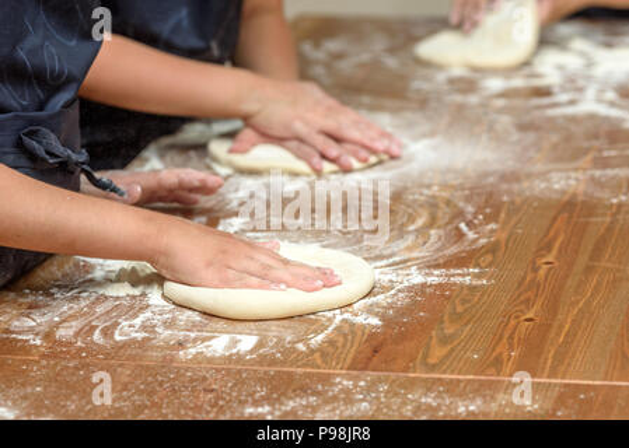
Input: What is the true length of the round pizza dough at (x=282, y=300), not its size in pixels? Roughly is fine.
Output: 0.17 m
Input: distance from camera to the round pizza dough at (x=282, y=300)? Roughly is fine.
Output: 1.20 m
